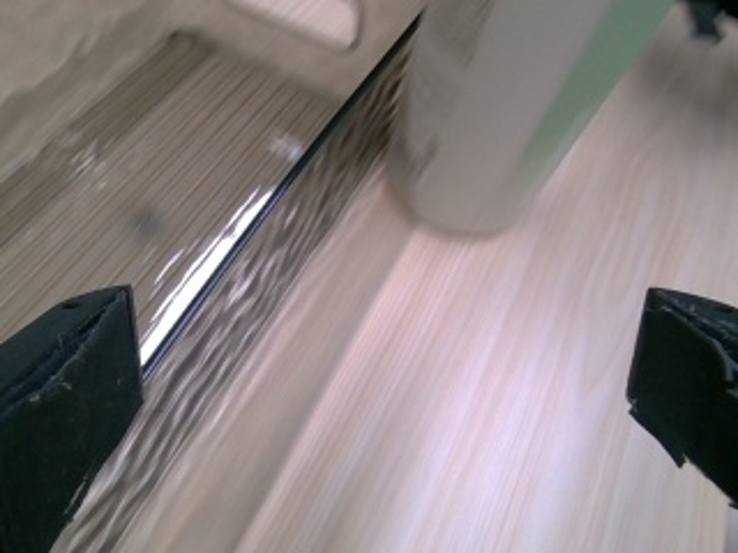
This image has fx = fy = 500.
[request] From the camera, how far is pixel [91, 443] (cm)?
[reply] Maybe 7.2 centimetres.
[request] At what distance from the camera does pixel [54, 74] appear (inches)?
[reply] Around 9.2 inches.
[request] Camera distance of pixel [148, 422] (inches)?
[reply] It's roughly 5.6 inches from the lens.
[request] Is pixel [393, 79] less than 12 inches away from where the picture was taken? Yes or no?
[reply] Yes
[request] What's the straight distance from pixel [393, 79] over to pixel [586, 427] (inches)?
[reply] It comes to 6.7 inches.
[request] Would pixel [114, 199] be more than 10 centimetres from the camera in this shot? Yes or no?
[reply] Yes
